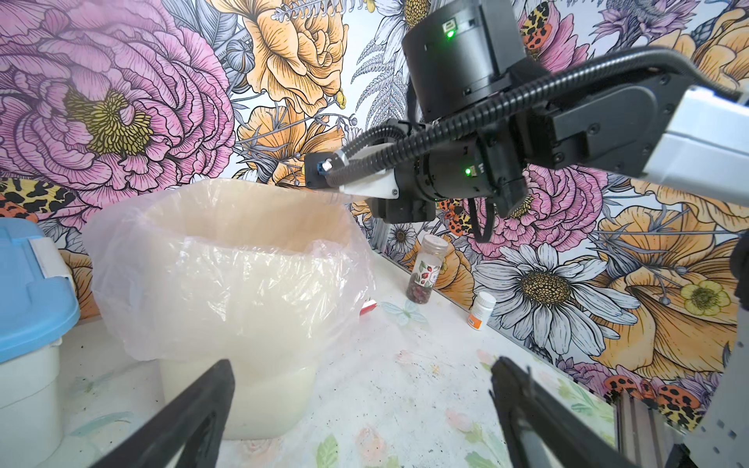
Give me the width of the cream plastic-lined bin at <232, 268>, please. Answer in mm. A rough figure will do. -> 243
